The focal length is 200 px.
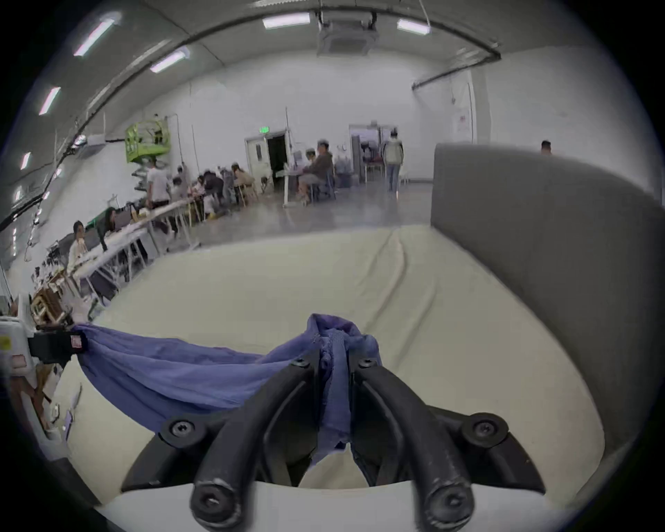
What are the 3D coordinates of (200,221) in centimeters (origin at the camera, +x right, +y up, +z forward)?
(-324.9, 111.0, 406.2)

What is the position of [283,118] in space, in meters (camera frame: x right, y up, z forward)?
(-1.572, 4.717, 4.999)

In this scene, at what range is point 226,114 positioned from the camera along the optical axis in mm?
4593

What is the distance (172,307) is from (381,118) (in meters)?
7.222

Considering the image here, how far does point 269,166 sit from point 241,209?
2308mm

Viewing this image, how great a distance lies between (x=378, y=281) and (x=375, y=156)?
259.27 inches

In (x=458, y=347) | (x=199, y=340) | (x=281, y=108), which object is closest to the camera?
(x=458, y=347)

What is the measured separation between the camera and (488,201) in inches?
22.59

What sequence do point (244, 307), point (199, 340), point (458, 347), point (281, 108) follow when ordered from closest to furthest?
1. point (458, 347)
2. point (199, 340)
3. point (244, 307)
4. point (281, 108)

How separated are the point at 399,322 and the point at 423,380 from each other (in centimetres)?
17.7

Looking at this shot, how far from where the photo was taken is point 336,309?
559 mm

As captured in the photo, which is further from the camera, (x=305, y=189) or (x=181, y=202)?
(x=305, y=189)

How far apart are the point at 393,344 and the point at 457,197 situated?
29.71 inches

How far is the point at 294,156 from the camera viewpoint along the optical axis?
18.684ft

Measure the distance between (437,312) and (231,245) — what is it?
3.630 ft

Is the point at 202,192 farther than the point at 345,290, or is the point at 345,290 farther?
the point at 202,192

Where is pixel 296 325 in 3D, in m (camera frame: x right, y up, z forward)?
(-0.098, -0.161, 0.519)

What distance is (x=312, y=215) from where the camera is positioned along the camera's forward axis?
3279mm

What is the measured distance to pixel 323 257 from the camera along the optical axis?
847 millimetres

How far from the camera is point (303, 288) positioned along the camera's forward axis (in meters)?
0.660

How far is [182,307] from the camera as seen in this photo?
60.1 cm

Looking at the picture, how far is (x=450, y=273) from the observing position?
65.5cm
